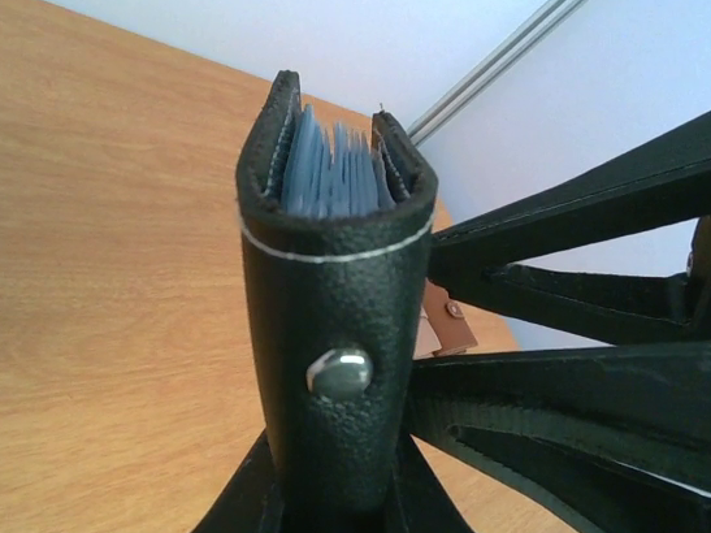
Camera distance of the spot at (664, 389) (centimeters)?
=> It's 6.6 centimeters away.
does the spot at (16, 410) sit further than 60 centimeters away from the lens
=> no
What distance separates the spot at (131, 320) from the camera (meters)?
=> It's roughly 0.362 meters from the lens.
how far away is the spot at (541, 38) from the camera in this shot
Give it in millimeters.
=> About 806 millimeters.
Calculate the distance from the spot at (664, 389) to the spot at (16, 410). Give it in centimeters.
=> That's roughly 32.6 centimeters.
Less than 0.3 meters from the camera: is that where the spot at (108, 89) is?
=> no
